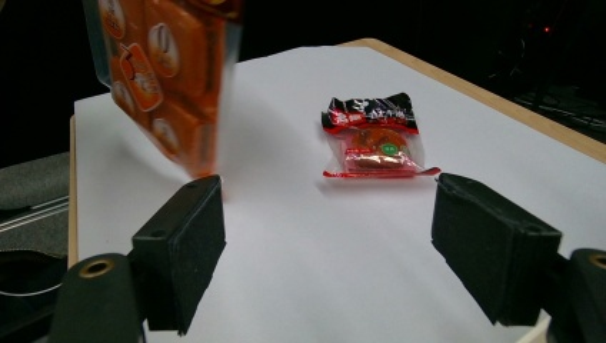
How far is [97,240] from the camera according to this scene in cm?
28.1

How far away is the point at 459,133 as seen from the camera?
0.38 m

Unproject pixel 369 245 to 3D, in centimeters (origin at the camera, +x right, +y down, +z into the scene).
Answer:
(5.8, 6.3, 26.7)

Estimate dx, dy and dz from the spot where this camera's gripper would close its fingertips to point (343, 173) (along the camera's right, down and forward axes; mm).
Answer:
(32, -4, 199)

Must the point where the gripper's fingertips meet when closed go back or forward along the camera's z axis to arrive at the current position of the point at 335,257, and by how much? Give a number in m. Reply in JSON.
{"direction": "forward", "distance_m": 0.146}

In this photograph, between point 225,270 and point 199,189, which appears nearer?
point 199,189

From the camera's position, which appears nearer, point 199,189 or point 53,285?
point 199,189

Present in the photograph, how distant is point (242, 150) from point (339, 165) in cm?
11.6

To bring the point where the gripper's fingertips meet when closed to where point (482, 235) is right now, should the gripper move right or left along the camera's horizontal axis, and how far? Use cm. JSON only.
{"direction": "right", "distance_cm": 3.5}

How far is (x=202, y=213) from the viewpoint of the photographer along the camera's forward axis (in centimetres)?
7.9

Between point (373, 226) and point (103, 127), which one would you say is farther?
point (103, 127)

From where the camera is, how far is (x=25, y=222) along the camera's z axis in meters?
1.16

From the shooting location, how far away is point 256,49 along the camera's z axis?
1.30 m

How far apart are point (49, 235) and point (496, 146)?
139.3cm

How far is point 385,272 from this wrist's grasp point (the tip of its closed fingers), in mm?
164

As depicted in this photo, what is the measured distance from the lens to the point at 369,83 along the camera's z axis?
1.587 feet

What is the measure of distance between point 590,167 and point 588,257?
369 mm

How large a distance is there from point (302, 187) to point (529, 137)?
0.28m

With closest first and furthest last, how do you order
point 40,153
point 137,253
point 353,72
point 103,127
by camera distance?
point 137,253
point 103,127
point 353,72
point 40,153

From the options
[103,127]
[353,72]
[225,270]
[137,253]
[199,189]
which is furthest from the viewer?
[353,72]

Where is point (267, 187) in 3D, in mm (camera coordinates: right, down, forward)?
(-36, 17, 321)

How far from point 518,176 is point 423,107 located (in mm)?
151

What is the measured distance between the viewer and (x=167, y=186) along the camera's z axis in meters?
0.33

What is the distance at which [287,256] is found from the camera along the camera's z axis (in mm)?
261

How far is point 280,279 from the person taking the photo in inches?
9.68

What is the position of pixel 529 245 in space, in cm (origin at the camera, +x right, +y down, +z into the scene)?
(4.7, 1.5, 6.4)

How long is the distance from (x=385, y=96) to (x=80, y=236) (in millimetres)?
403
